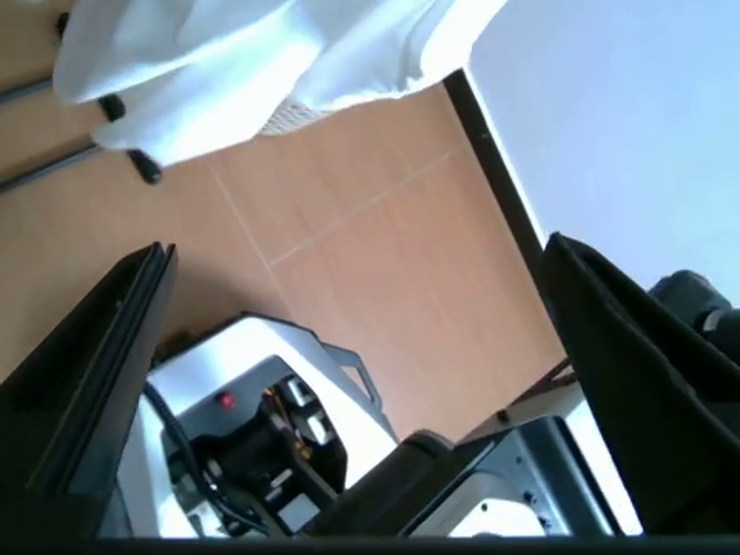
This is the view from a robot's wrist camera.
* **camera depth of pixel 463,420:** 1.6 m
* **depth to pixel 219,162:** 1.3 m
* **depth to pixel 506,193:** 1.7 m
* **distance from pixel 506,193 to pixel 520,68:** 0.4 m
